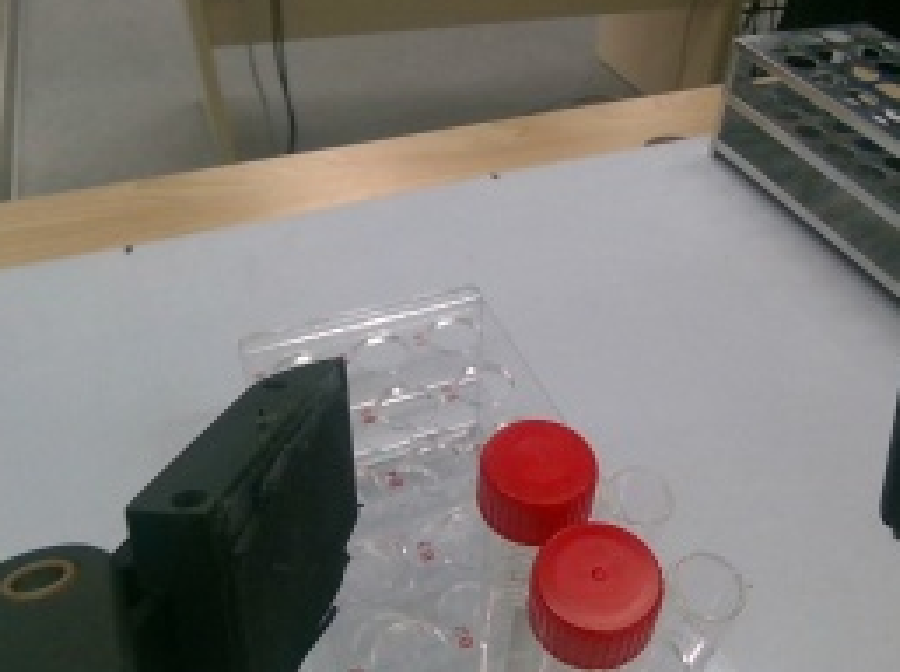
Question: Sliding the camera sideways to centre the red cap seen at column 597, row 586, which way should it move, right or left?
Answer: right

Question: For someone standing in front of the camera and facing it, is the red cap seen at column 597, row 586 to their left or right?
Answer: left

